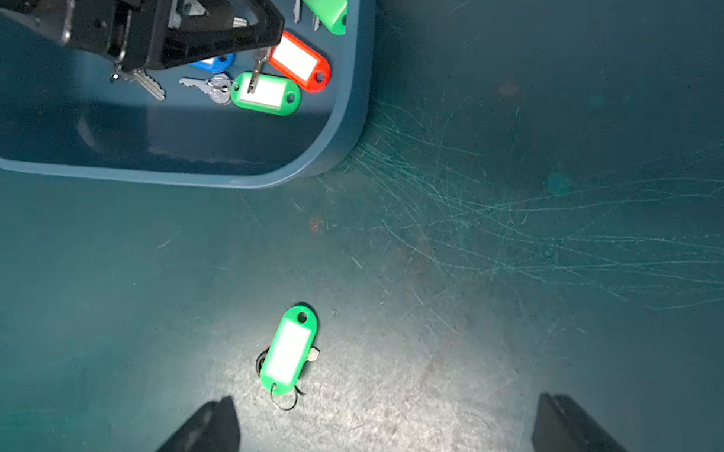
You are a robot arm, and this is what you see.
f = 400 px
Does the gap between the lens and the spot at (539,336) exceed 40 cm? no
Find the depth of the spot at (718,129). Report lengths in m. 0.190 m
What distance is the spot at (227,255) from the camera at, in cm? 26.7 cm
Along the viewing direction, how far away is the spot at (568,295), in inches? 8.2 in
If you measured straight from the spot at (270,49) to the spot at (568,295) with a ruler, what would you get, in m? 0.223 m
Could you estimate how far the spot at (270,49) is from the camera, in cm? 25.3 cm
